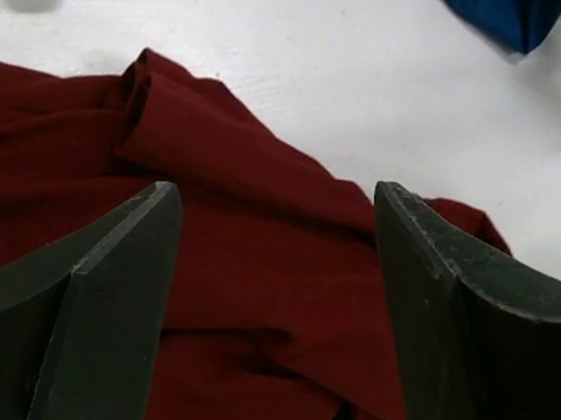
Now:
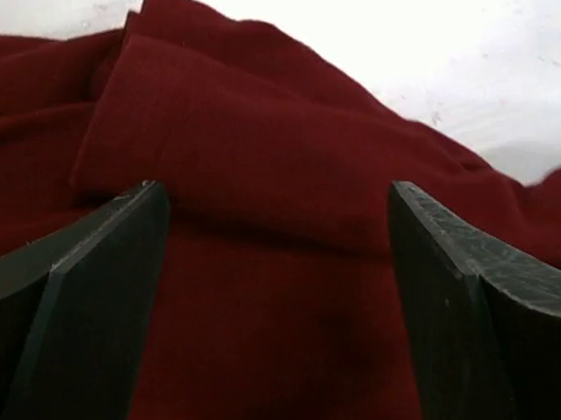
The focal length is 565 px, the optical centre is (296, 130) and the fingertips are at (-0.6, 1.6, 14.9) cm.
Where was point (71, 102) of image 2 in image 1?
[99, 109]
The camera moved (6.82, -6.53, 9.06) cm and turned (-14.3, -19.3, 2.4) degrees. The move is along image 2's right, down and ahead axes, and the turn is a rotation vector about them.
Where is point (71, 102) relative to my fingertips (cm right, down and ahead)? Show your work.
In image 1: (99, 109)
Lens distortion: small
With the camera's turn undone = (99, 109) rotated by (14.3, 19.3, -2.4) degrees = (290, -28)
Shift in x = 290 - 71 = 219 px
Pixels from centre = 290 - 296 = -6 px
Depth = (focal length · move right - pixels from centre · move ahead) / shift = (565 · 6.82 - (-6) · 9.06) / 219 = (3853.3 - (-54.36)) / 219 = 3907.66 / 219 = 17.8 cm
Right of the camera = (x - centre x) · depth / focal length = (71 - 296) · 17.8 / 565 = -7.1 cm
Down from the camera = (y - centre y) · depth / focal length = (102 - 130) · 17.8 / 565 = -0.9 cm
From the fingertips = (right, down, depth) - fingertips = (-7.1, -0.9, 17.8) - (-0.6, 1.6, 14.9) = (-6.5, -2.5, 2.9) cm
Between the fingers? no
